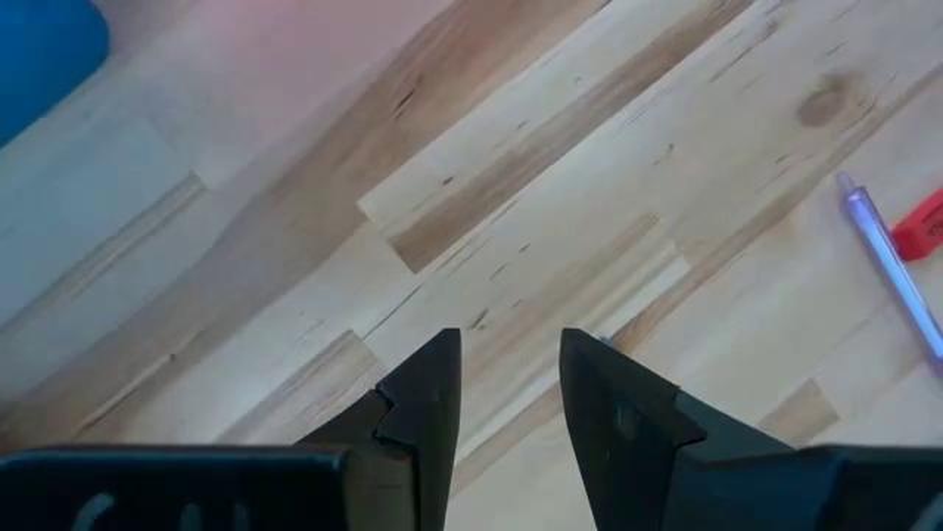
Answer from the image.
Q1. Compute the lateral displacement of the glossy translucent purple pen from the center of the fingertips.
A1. 0.197 meters to the right

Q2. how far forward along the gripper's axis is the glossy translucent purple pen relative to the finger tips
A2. 0.155 meters

